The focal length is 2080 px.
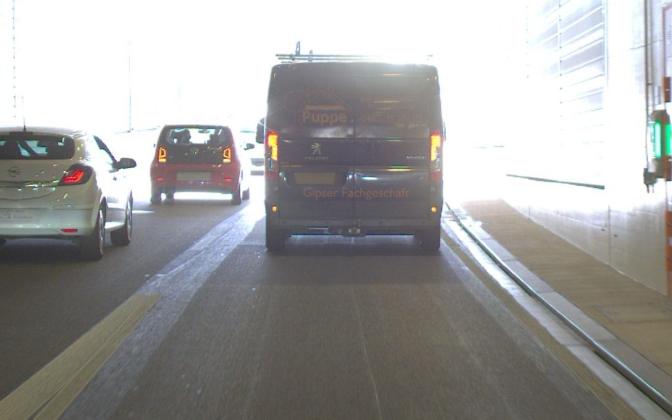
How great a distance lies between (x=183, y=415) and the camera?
35.3 ft

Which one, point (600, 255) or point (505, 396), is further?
point (600, 255)

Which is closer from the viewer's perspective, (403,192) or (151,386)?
(151,386)

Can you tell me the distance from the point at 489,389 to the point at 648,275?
776 centimetres

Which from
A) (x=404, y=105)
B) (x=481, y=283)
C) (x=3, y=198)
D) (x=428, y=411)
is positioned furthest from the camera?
(x=404, y=105)

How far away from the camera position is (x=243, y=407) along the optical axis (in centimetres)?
1098

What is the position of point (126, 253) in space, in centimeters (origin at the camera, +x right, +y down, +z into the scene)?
(-230, 48, 2294)

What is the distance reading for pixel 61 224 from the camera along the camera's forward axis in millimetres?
20980

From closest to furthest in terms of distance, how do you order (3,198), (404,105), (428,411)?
(428,411)
(3,198)
(404,105)

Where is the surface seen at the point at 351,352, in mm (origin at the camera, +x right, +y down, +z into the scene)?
(104, 916, 13450)

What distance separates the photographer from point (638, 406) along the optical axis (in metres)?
11.0

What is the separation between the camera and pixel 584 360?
13.1 metres

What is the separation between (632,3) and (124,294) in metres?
5.78

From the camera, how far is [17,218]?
68.7 feet

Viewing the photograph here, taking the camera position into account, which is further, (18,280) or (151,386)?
(18,280)

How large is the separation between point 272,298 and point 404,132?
5437mm

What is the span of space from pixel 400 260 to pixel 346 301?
4.79m

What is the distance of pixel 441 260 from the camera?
871 inches

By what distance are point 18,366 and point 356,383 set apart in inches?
85.6

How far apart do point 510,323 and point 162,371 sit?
12.5 feet

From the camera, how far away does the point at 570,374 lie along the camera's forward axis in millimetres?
12389

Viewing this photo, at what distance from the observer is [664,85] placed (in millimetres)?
17951

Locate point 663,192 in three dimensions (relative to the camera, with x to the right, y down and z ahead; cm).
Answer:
(288, -15, 1824)
